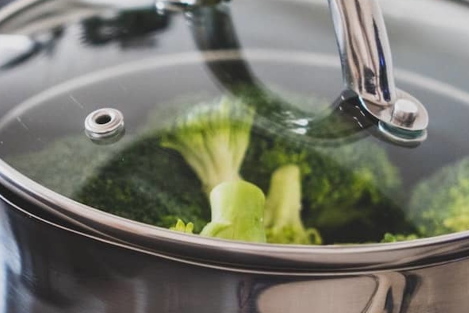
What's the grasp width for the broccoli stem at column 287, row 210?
~0.011 meters.
